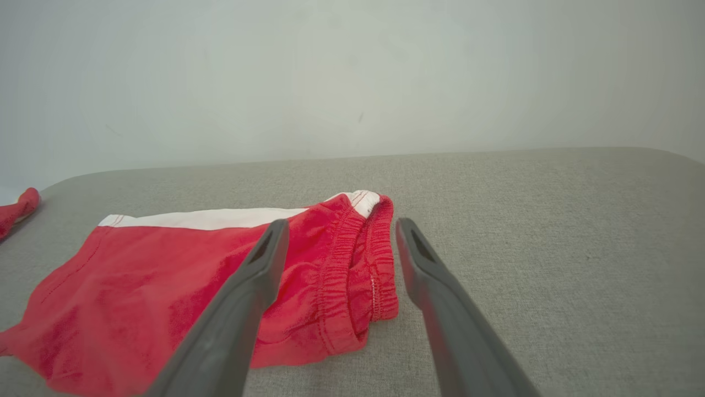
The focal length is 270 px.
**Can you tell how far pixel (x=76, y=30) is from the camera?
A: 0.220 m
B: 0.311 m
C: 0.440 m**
C

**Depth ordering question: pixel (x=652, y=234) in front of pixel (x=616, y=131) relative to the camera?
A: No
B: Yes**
B

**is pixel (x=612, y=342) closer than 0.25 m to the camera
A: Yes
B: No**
A

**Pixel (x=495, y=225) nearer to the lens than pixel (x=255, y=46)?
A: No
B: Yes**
B

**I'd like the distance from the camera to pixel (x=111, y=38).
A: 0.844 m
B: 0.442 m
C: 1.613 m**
B

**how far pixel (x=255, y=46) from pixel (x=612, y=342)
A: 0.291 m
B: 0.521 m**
B

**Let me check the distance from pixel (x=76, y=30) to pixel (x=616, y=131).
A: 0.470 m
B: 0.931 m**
B

